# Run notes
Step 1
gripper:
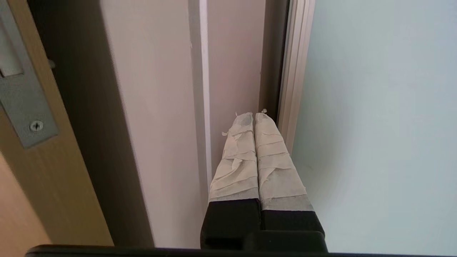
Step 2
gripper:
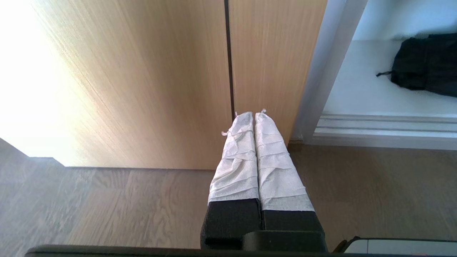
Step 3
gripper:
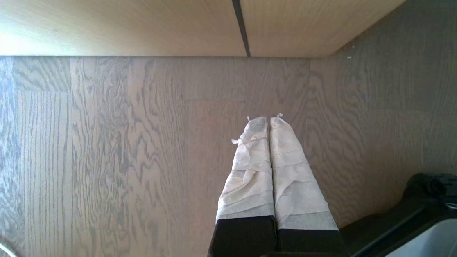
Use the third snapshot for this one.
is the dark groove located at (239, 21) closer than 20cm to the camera no
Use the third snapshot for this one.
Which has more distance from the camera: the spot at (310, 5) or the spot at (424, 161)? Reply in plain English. It's the spot at (424, 161).
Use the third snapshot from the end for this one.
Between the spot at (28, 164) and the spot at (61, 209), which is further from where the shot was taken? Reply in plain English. The spot at (61, 209) is further away.
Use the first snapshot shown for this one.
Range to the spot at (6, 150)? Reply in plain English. Maybe 15.3cm.
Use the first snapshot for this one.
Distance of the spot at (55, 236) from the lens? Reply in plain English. The depth is 19.6cm.
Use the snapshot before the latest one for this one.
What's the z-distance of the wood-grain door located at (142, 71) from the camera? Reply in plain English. Close to 47.9cm.
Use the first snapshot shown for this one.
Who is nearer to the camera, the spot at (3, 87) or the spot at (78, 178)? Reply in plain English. The spot at (3, 87) is closest.
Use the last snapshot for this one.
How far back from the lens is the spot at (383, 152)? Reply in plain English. Roughly 54.7cm from the viewpoint.
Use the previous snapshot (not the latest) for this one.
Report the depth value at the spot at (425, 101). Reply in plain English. Close to 88.4cm.
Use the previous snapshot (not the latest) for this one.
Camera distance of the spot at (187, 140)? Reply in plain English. 68.4cm or so.
